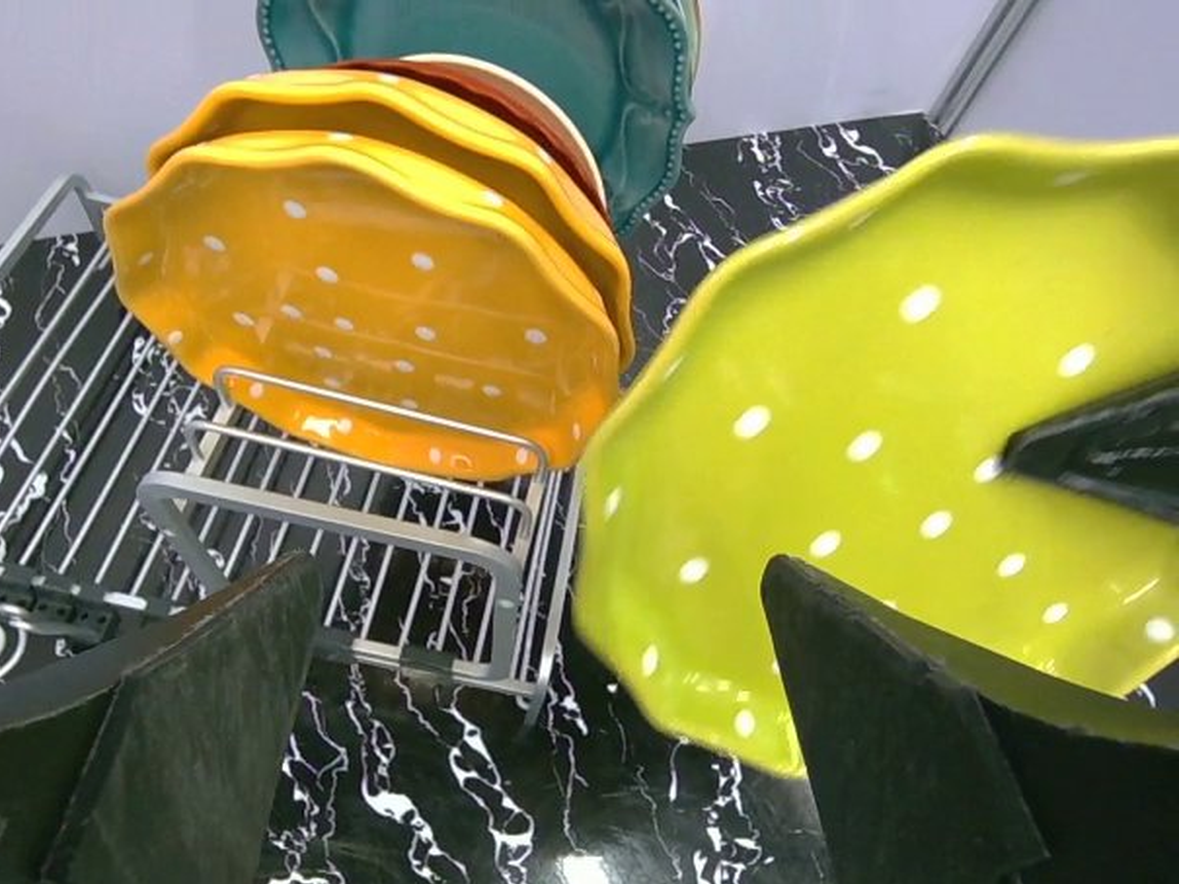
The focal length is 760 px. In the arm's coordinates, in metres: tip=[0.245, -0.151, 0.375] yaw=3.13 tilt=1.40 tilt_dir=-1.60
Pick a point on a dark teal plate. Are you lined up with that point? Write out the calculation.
Dark teal plate: at (608, 63)
Going straight down, the gripper lands at: (472, 810)
Offset right in the picture ≈ 0.030 m
Offset up in the picture ≈ 0.276 m
Picture right, in the arm's axes = (cos(yaw), sin(yaw)) = (cos(3.13), sin(3.13)) = (-1.000, 0.012)
Picture up, in the arm's axes = (-sin(yaw), cos(yaw)) = (-0.012, -1.000)
Move = offset right × picture right + offset up × picture up = 0.030 × (-1.000, 0.012) + 0.276 × (-0.012, -1.000) = (-0.033, -0.276) m
Target = tip + move = (0.245, -0.151) + (-0.033, -0.276) = (0.212, -0.427) m
Distance to move = √((-0.033)² + (-0.276)²) = 0.278 m
Lined up (within 0.02 m)? 0.278 ≥ 0.02, so no
